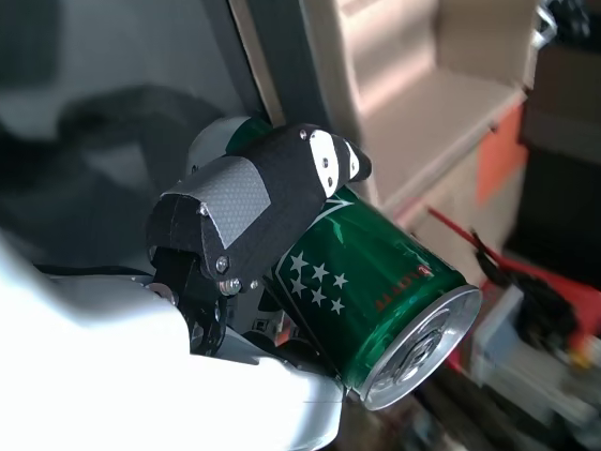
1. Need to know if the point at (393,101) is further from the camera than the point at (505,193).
Nope.
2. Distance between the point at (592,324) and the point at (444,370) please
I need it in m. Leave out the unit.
0.72
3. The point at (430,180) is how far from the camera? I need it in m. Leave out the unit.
0.32
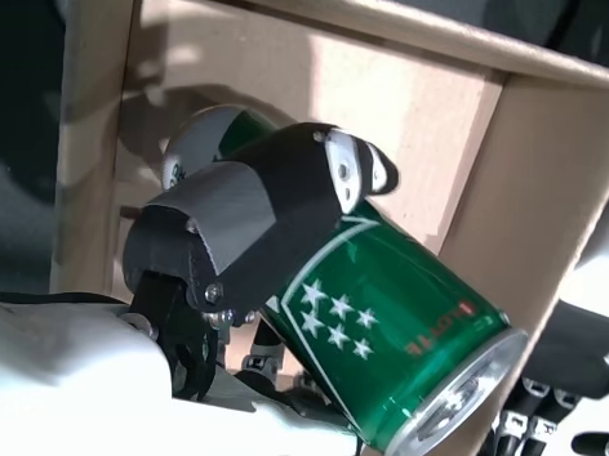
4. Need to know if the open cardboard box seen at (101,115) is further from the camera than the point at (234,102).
Nope.
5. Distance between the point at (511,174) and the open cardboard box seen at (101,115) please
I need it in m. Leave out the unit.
0.18
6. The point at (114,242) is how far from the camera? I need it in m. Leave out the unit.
0.25
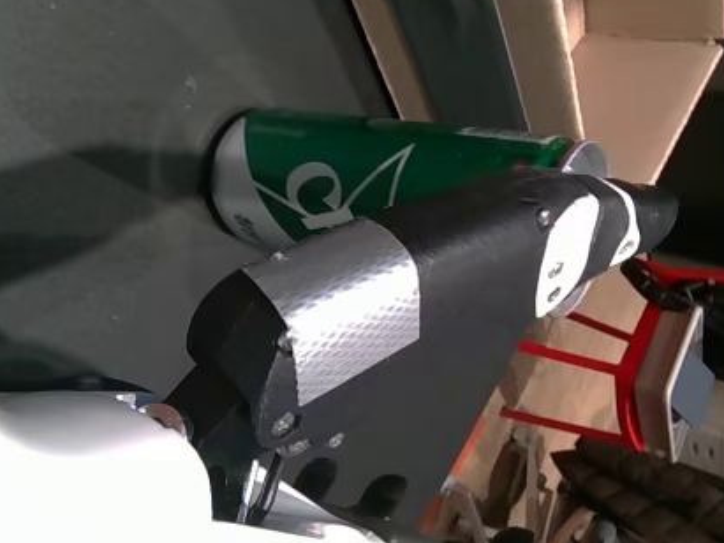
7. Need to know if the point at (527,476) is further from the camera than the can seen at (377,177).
Yep.
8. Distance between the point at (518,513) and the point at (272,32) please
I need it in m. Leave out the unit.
2.73
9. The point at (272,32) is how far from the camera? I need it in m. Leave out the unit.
0.26
